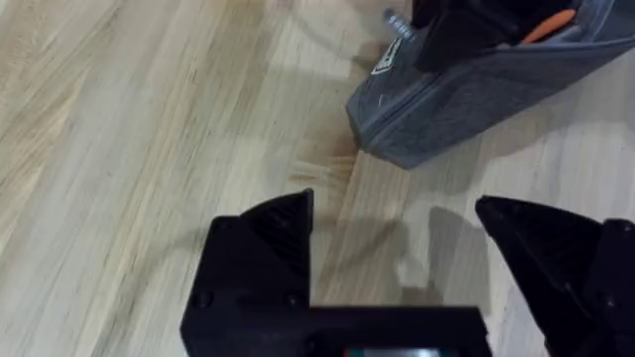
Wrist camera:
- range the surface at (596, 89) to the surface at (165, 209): 362 millimeters.
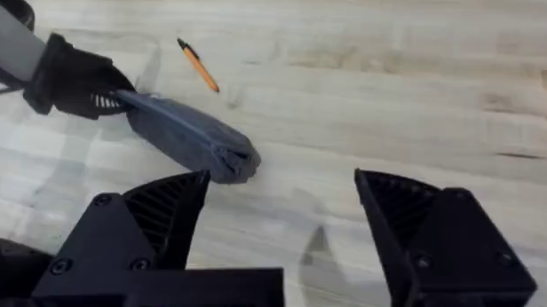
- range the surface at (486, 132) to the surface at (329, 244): 251 millimeters.
